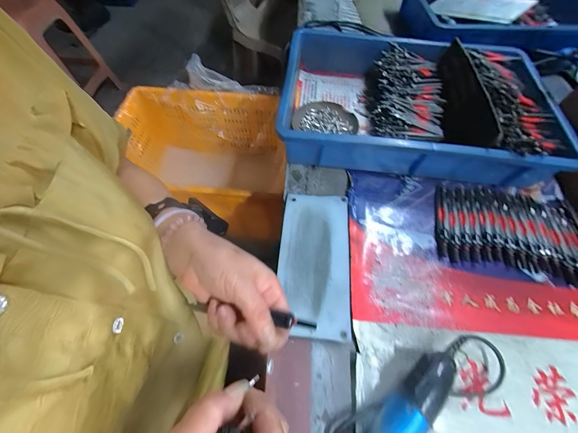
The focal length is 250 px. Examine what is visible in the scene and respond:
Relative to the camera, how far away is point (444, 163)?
377mm

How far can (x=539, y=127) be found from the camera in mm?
395

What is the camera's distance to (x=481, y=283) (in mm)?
339

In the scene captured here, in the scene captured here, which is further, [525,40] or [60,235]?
[525,40]

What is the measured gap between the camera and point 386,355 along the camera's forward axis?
0.962ft

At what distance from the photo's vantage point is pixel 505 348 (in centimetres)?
30.3

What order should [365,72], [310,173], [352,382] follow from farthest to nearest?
[365,72]
[310,173]
[352,382]

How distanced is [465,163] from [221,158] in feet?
2.423

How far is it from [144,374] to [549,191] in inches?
24.76

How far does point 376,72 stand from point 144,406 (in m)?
0.614

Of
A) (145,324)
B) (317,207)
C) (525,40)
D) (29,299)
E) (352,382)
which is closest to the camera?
(29,299)

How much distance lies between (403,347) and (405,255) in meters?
0.119

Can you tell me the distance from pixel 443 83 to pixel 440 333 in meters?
0.422

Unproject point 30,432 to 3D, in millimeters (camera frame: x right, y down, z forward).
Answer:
(-142, 119, 139)

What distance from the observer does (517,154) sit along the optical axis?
35.1 cm

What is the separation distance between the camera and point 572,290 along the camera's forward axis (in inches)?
13.42

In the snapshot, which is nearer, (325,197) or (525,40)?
(325,197)

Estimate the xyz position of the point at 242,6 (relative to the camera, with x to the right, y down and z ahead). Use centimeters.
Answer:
(-21.1, -94.8, 113.7)

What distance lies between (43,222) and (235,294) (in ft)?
0.450

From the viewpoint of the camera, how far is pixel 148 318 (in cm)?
24.1

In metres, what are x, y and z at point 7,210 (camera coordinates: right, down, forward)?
(-0.160, -0.003, 0.144)

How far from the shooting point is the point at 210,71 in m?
0.677

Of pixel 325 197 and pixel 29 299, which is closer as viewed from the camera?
pixel 29 299
